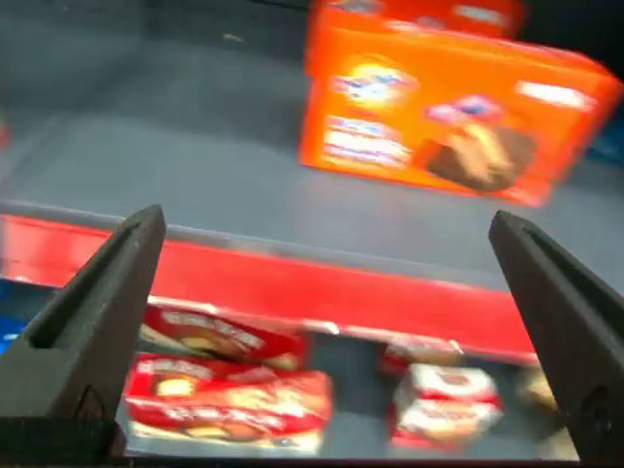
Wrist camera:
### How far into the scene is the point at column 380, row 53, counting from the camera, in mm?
Roughly 274 mm.

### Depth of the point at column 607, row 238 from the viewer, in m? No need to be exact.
Roughly 0.32 m.

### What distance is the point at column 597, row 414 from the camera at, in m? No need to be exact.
Roughly 0.08 m.

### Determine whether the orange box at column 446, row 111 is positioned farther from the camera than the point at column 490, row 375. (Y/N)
N.

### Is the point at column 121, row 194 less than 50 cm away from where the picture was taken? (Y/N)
Y.

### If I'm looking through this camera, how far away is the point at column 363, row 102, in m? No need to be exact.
Roughly 0.30 m.

